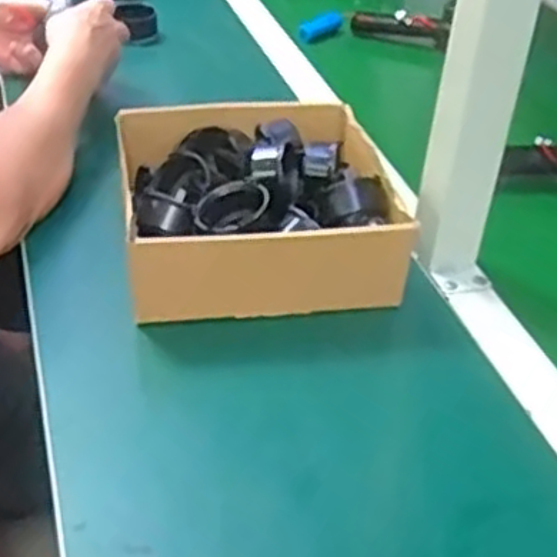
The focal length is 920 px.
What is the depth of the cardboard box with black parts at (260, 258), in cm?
70.9
